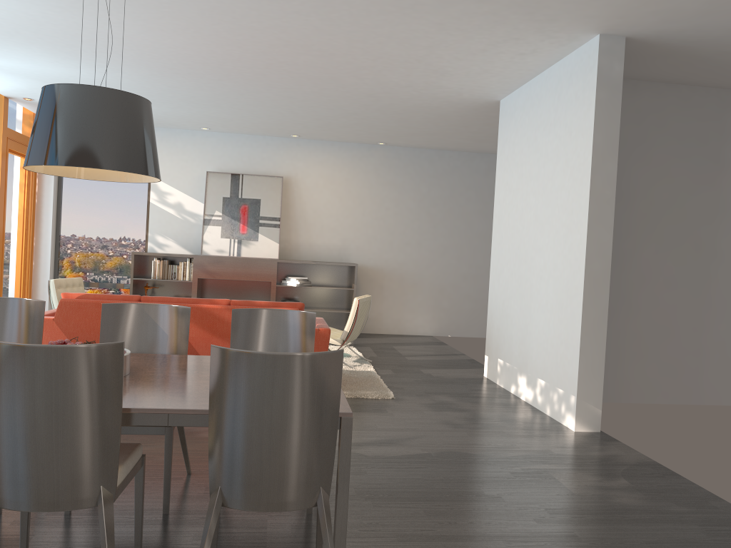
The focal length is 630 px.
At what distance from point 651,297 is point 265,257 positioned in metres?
5.78

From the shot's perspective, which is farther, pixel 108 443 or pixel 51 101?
pixel 51 101

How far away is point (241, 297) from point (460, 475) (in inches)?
249

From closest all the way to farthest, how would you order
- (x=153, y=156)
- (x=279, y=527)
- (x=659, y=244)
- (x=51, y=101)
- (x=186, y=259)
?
(x=51, y=101) < (x=153, y=156) < (x=279, y=527) < (x=659, y=244) < (x=186, y=259)

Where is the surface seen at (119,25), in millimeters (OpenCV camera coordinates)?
(-2092, -2069, 5385)

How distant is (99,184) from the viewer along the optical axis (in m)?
10.0

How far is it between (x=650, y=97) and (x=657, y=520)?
4.29m

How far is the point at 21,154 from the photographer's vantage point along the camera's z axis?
9196mm

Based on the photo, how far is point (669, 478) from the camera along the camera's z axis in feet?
13.2

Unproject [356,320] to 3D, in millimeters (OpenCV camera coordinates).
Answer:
(-99, 575, 7054)

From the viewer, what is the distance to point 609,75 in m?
4.99

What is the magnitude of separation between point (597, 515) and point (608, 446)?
4.70ft

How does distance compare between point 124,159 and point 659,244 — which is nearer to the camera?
point 124,159

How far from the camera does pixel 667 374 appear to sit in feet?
20.5

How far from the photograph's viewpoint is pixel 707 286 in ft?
20.6

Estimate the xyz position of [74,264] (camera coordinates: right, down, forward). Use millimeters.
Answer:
(-4596, -65, 10002)

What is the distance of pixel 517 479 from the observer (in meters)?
3.86

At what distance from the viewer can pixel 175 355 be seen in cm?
342

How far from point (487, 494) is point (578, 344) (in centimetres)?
191

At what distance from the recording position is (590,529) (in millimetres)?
3168

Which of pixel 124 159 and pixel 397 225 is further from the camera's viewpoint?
pixel 397 225

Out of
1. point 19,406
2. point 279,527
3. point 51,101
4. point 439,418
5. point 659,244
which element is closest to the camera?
point 19,406

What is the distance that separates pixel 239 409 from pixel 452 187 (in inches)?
352
